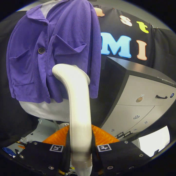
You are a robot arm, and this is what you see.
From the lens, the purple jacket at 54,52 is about 18.6cm away.
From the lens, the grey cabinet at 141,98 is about 26.6cm away.
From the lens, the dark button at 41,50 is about 17.9cm away.
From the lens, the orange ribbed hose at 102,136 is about 8.8cm away.
